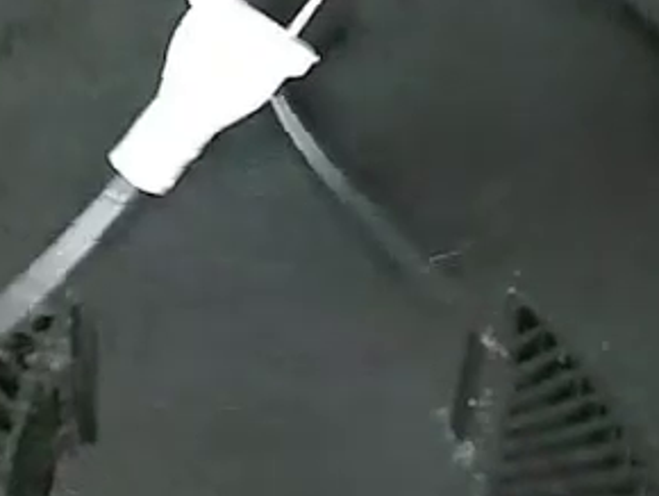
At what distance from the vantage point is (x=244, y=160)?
196mm

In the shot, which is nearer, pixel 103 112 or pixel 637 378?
pixel 103 112

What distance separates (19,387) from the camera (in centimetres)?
10.9

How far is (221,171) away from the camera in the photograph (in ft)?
0.644

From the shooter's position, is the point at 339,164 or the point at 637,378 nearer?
the point at 339,164

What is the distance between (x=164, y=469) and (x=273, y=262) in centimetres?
4.8

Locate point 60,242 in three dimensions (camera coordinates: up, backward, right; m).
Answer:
(0.001, -0.194, -0.051)

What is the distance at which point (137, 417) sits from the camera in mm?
205

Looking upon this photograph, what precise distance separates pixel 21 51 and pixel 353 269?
0.076 meters

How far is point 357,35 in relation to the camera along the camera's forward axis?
0.194m

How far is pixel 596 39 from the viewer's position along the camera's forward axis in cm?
20.2

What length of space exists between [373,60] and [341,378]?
0.207 feet

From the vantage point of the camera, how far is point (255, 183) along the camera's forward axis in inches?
7.79

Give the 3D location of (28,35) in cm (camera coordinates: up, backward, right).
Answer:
(3.9, -18.4, -5.5)

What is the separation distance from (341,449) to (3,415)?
4.61 inches

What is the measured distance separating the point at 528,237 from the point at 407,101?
0.119ft

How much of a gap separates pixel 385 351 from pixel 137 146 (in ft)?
0.210

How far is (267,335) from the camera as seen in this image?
0.675 ft

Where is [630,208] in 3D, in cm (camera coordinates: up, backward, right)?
(0.8, -21.2, 5.7)

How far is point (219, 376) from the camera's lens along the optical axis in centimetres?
20.6
